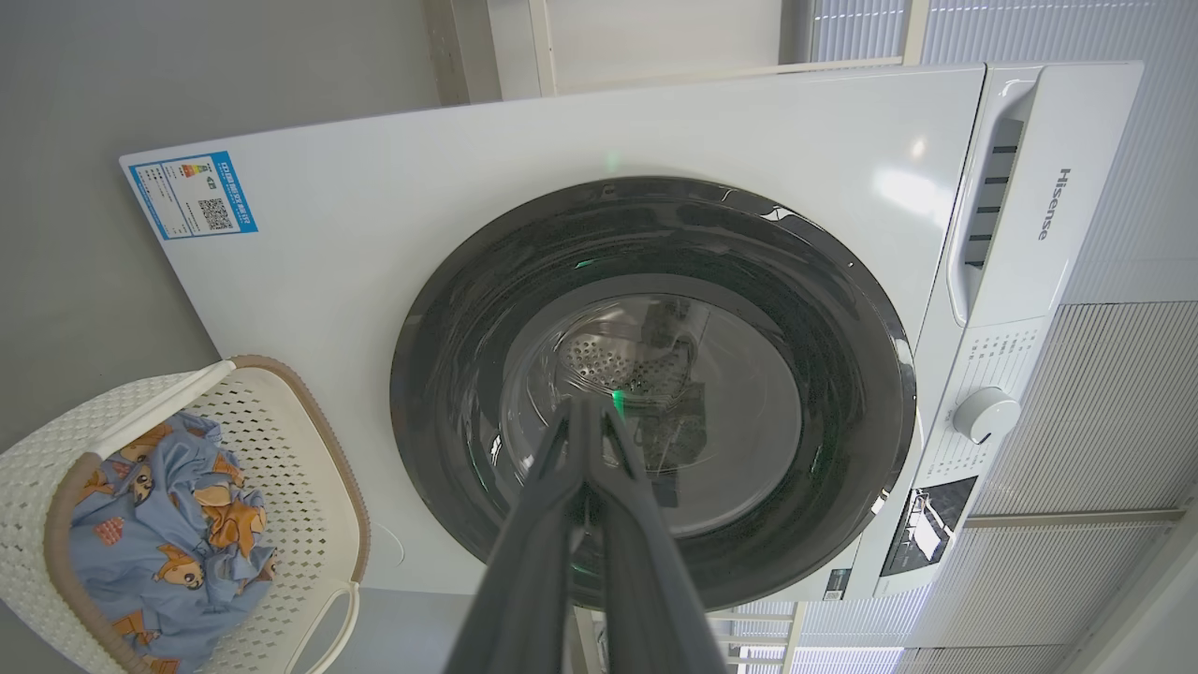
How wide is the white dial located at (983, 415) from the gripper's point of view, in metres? 0.050m
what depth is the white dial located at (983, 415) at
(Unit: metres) 0.391m or so.
